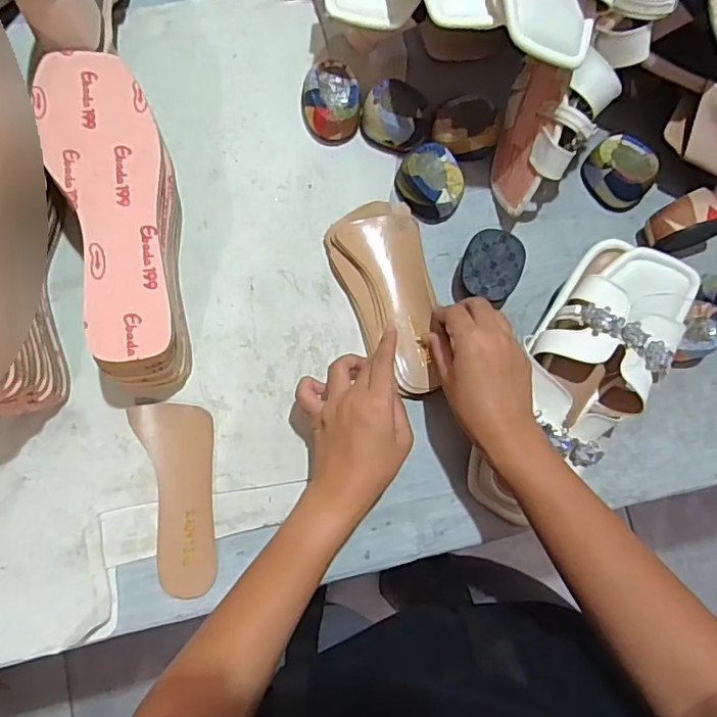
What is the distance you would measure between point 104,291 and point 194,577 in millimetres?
235

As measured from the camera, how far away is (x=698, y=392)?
0.508 meters

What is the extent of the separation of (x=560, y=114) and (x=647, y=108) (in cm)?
17.4

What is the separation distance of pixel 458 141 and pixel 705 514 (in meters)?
1.163

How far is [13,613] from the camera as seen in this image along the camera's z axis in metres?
0.442

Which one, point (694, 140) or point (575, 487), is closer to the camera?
point (575, 487)

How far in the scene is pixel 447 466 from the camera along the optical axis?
0.484 metres

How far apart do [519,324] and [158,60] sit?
408 millimetres

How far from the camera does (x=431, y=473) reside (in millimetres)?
482

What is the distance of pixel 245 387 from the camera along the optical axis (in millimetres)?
484

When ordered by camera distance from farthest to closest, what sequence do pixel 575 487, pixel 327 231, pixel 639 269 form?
pixel 327 231
pixel 639 269
pixel 575 487

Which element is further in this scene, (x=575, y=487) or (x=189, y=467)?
(x=189, y=467)

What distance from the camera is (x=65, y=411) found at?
0.474 m

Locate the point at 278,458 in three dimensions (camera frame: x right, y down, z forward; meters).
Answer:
(-0.067, 0.083, 0.475)

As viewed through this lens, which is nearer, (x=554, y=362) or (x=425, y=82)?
(x=554, y=362)

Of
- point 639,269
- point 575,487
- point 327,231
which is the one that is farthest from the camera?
point 327,231

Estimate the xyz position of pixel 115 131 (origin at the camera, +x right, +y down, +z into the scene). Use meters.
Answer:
(-0.179, -0.168, 0.420)

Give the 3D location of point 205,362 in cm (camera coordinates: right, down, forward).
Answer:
(-13.1, 0.3, 48.7)

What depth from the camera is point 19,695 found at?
3.594ft

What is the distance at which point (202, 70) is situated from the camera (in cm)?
52.2

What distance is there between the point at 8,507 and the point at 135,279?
22.2 centimetres

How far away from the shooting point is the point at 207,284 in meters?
0.498

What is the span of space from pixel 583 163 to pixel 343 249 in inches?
9.57
